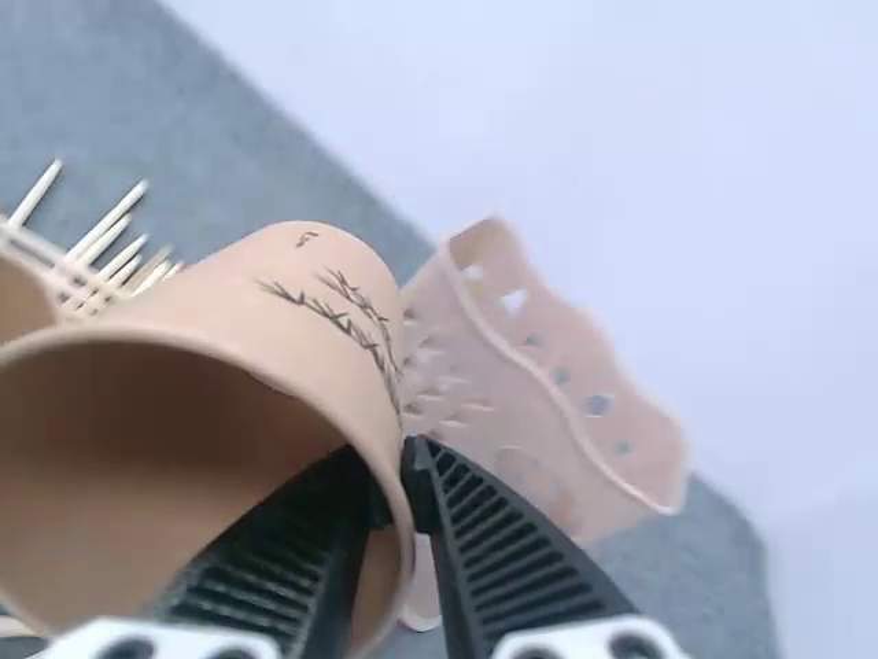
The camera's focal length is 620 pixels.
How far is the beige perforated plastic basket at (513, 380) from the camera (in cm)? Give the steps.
Physical size ≈ 13.5 cm
Opposite edges: (413, 279), (630, 525)
Apparent size = √((630 - 413)² + (525 - 279)²) = 328 px
Distance from the camera = focal length × physical size / apparent size = 620 × 13.5 / 328 = 25.5 cm
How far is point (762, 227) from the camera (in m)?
0.503
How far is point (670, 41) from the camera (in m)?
0.443
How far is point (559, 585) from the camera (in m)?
0.086
